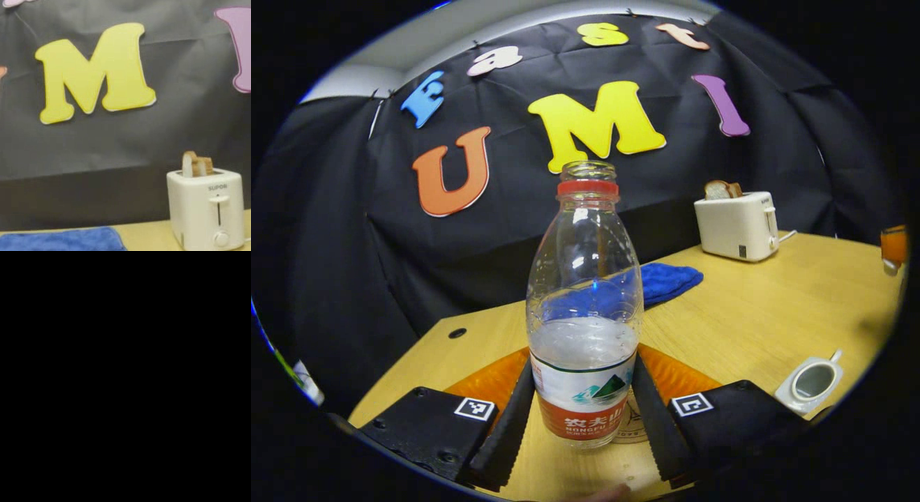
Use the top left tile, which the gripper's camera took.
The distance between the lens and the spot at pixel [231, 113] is 62.9 cm.
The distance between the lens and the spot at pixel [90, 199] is 69.8 cm.
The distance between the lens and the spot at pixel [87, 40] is 80.7 cm.
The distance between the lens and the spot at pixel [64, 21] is 85.6 cm.
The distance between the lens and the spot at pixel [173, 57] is 70.7 cm.
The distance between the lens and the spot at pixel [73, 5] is 87.4 cm.
